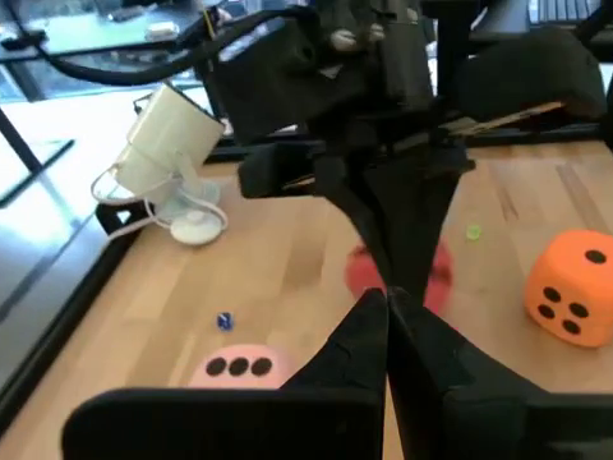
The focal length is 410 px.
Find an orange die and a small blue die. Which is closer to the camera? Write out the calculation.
Orange die: at (589, 270), depth ≈ 37.4 cm
Small blue die: at (224, 318), depth ≈ 46.7 cm
Comparison: 37.4 < 46.7
Answer: orange die
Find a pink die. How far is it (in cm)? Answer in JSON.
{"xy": [243, 366], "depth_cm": 34.6}
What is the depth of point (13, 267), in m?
2.117
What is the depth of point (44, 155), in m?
3.041
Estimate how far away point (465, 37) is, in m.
1.022
